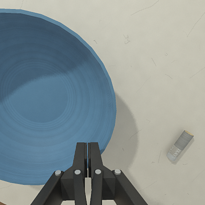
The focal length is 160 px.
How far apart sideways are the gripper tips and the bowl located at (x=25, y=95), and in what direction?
Estimate: 3.4 in left.

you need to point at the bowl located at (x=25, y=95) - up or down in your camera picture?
Go up to aim at the bowl located at (x=25, y=95).

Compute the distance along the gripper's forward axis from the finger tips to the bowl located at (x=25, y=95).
2.9 in from the fingertips.

